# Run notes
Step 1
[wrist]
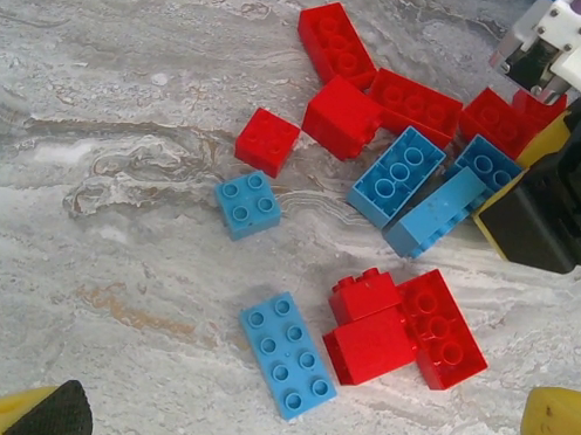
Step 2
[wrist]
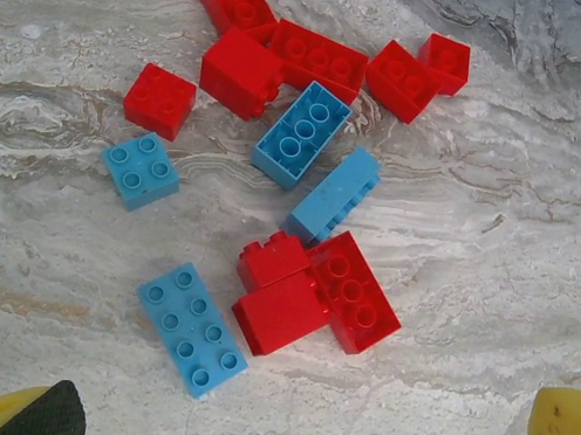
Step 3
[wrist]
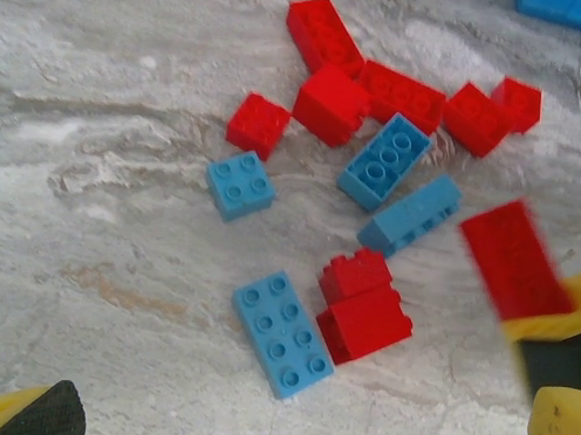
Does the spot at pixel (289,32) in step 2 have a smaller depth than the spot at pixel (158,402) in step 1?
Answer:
No
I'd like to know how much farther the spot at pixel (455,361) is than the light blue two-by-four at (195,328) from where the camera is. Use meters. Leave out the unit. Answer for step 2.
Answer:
0.050
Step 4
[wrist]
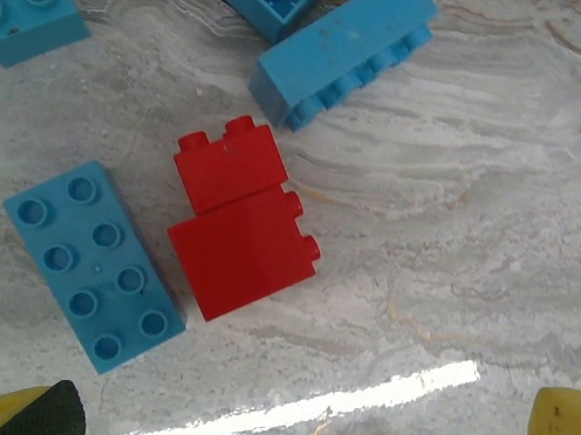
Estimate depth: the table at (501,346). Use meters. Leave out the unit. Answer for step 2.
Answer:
0.296
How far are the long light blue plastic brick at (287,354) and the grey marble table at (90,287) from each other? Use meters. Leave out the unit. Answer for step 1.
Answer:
0.122
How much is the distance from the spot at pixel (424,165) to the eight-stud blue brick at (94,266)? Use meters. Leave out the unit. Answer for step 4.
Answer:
0.132
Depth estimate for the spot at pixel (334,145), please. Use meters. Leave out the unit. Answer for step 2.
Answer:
0.311
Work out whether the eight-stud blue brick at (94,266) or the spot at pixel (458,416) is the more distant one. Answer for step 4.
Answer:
spot at pixel (458,416)
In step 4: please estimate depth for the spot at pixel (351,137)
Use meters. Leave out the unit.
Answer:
0.185
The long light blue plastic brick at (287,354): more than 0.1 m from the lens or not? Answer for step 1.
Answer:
Yes
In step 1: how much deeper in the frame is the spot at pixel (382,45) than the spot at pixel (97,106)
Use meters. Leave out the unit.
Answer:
0.051
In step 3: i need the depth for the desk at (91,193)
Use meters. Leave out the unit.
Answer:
0.275
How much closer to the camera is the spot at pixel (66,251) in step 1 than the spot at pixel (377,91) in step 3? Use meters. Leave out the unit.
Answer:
0.050
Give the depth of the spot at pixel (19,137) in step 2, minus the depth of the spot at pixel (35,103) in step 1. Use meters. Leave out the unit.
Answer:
-0.043
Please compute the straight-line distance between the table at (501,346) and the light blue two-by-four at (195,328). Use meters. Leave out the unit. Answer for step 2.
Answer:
0.200
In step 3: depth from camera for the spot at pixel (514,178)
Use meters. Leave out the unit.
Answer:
0.346
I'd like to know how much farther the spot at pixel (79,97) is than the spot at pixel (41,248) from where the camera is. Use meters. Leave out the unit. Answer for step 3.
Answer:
0.042
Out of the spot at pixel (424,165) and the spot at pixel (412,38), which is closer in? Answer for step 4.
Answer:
spot at pixel (412,38)
